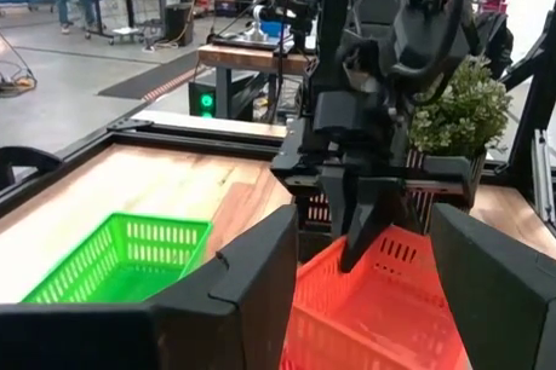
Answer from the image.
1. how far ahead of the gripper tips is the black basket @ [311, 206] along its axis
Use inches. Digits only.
14.7
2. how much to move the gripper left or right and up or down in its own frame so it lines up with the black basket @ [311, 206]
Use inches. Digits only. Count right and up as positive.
(-1.6, -7.3)
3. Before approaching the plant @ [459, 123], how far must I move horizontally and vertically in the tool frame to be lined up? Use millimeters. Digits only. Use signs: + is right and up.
(141, -71)
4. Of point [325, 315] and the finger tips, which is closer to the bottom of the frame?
Point [325, 315]
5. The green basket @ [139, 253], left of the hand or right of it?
left
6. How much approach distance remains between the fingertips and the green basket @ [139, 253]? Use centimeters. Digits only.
26.3
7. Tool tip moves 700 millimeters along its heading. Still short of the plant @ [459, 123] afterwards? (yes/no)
No
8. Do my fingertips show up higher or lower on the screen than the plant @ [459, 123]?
Lower
